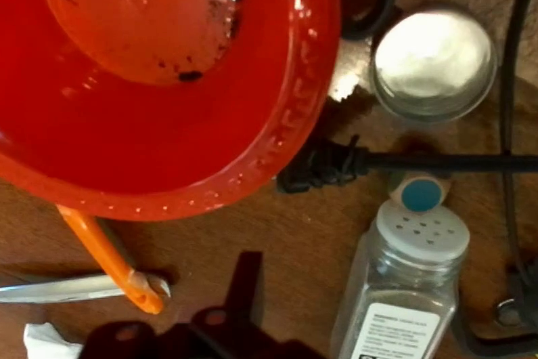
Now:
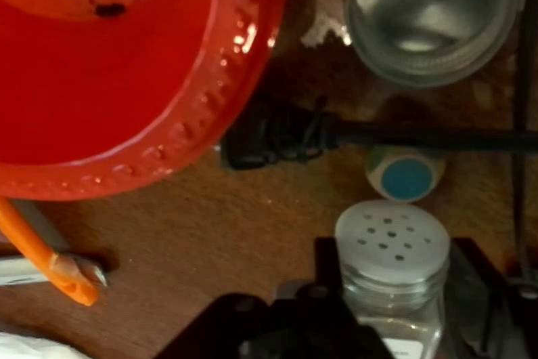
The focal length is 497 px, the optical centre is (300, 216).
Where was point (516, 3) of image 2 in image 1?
[496, 61]
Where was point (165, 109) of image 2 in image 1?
[246, 149]
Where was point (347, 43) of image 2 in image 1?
[371, 93]
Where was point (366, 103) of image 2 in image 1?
[386, 138]
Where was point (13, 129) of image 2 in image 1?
[124, 167]
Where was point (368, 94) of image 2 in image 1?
[387, 132]
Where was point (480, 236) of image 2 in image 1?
[482, 240]
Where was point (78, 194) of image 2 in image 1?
[174, 214]
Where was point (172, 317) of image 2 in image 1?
hidden
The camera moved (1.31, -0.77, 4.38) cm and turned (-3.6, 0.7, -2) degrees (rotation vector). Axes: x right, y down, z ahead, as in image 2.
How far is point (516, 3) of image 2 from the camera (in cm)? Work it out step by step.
Same point in image 1: (496, 61)
Lens distortion: small
Corrected for the turn = (496, 61) rotated by (3.6, -0.7, 2) degrees = (499, 34)
Disparity in y = 34 - 3 = 31 px
Pixels from centre = 34 - 216 = -182 px
Depth = (focal length · move down - pixels from centre · move ahead) / disparity = (497 · (-0.77) - (-182) · 4.38) / 31 = (-382.69 - (-797.16)) / 31 = 414.47 / 31 = 13.4 cm
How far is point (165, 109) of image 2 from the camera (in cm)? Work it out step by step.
Same point in image 1: (246, 149)
Lens distortion: small
Corrected for the turn = (246, 149) rotated by (3.6, -0.7, 2) degrees = (242, 115)
Disparity in x = 242 - 165 = 77 px
Pixels from centre = 242 - 300 = -58 px
Depth = (focal length · move right - pixels from centre · move ahead) / disparity = (497 · 1.31 - (-58) · 4.38) / 77 = (651.07 - (-254.04)) / 77 = 905.11 / 77 = 11.8 cm
